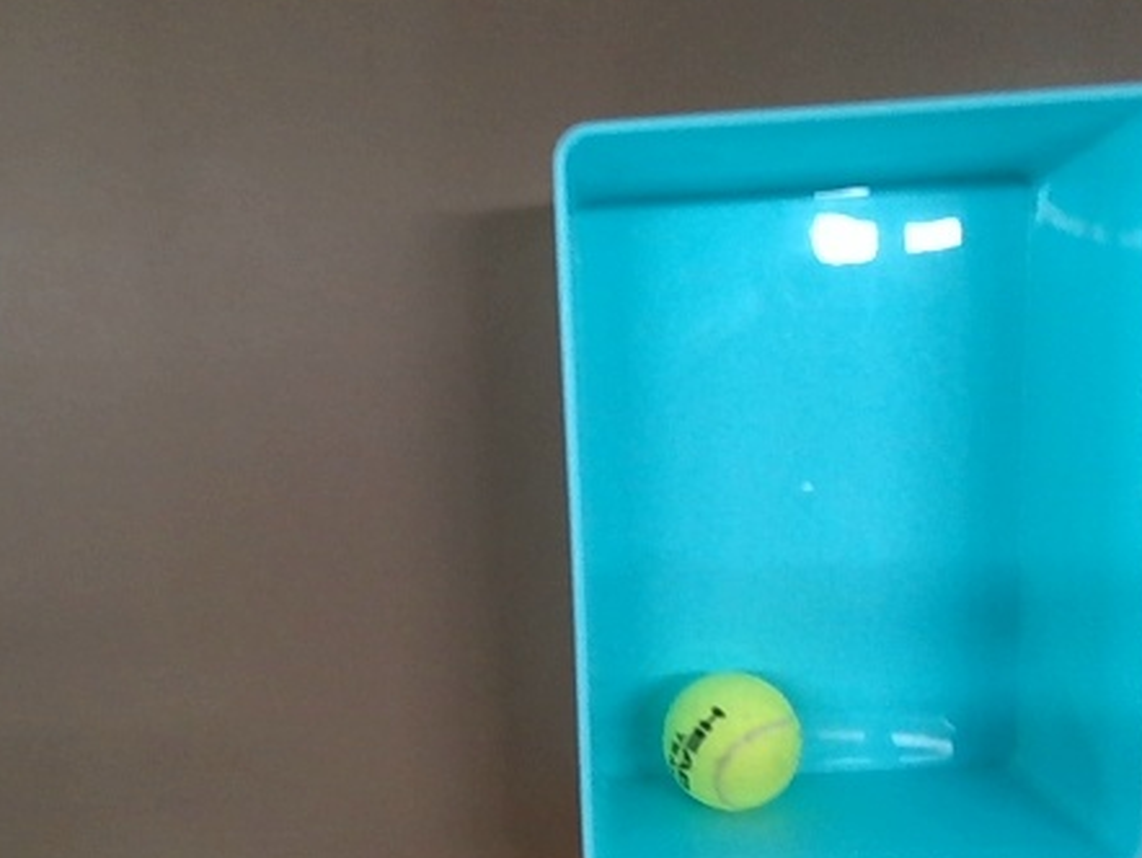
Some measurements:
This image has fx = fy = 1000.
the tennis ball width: 6.7 centimeters
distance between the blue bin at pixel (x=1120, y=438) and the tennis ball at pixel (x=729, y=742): 21.1 centimeters
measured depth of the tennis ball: 47.2 centimeters
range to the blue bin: 41.3 centimeters
